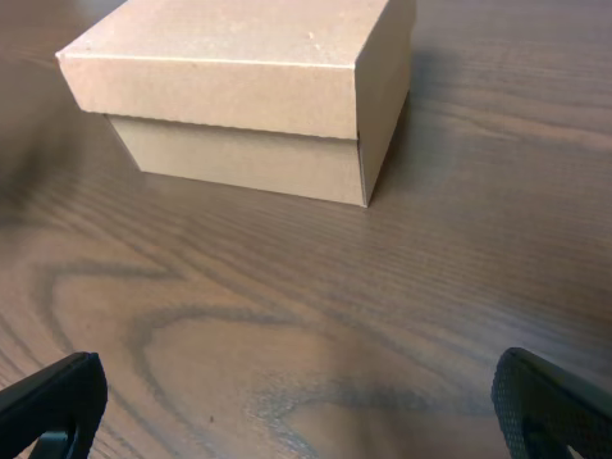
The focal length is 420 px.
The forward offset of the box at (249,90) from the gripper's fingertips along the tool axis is 158 millimeters.
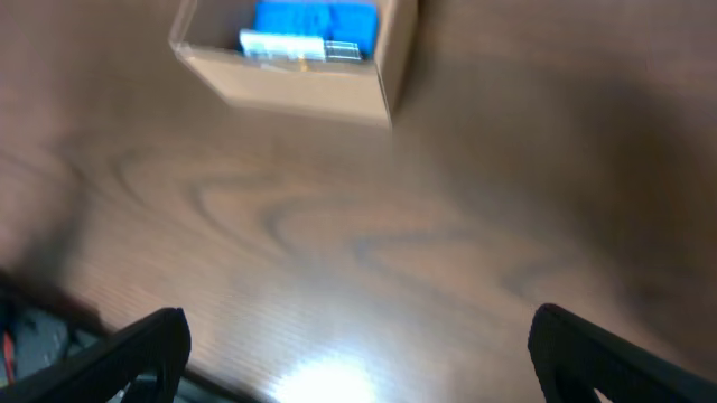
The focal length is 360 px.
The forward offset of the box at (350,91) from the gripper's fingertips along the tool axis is 255 millimeters.
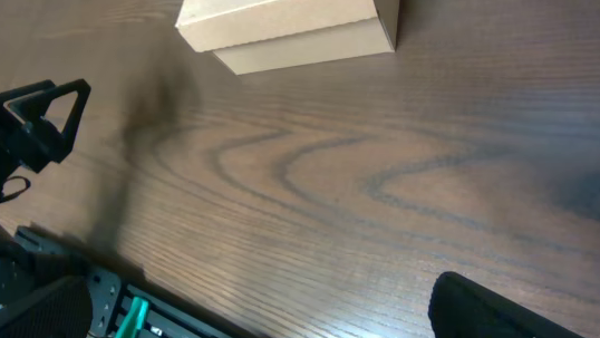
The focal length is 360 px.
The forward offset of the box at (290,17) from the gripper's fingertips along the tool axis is 272 millimeters.
